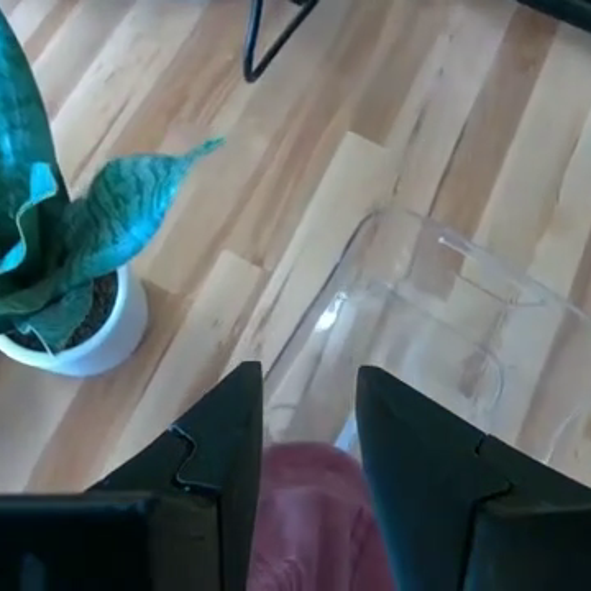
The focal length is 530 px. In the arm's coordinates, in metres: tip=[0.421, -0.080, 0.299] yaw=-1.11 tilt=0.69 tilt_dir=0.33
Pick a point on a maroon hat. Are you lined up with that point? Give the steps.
Maroon hat: at (312, 503)
Spot straight below the gripper: (245, 460)
Gap right in the image ≈ 0.030 m
Gap up in the image ≈ -0.026 m
Image right, in the arm's axes = (cos(yaw), sin(yaw)) = (cos(-1.11), sin(-1.11)) = (0.445, -0.896)
Image up, in the arm's axes = (-sin(yaw), cos(yaw)) = (0.896, 0.445)
Move = gap right × image right + gap up × image up = 0.030 × (0.445, -0.896) + (-0.026) × (0.896, 0.445) = (-0.010, -0.038) m
Goal = tip + move = (0.421, -0.080) + (-0.010, -0.038) = (0.411, -0.118) m
Distance to move = √((-0.010)² + (-0.038)²) = 0.039 m
Lined up (within 0.02 m)? 0.039 ≥ 0.02, so no
